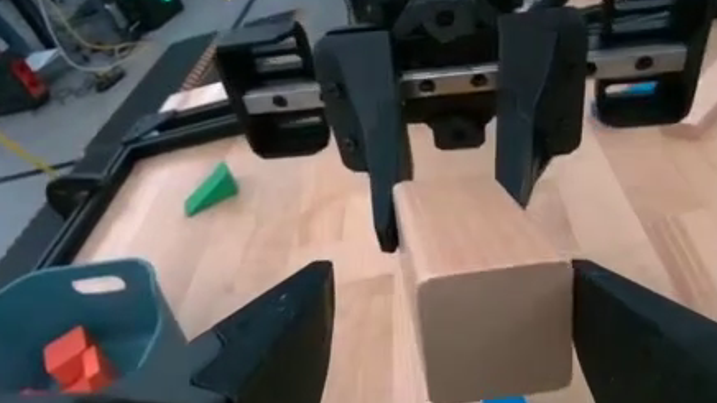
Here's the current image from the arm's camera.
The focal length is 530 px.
If you stretched a string from the spot at (63, 262) straight to the spot at (232, 122), how long would it be?
[A] 240 millimeters
[B] 377 millimeters
=> A
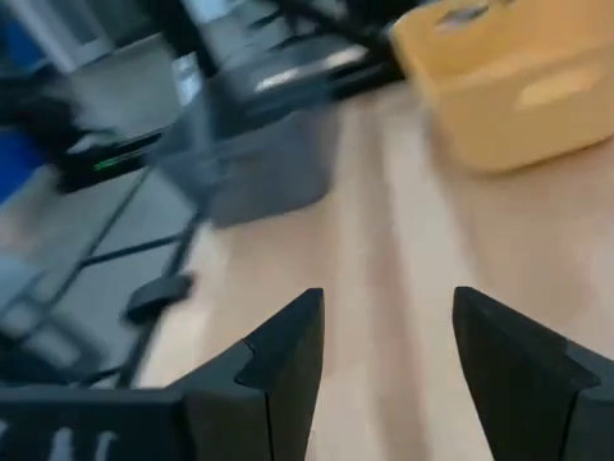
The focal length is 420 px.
If you stretched a string from the spot at (211, 258) straight to the spot at (348, 128), how long would it be?
[A] 556 millimeters
[B] 332 millimeters
[C] 932 millimeters
[D] 198 millimeters
=> D
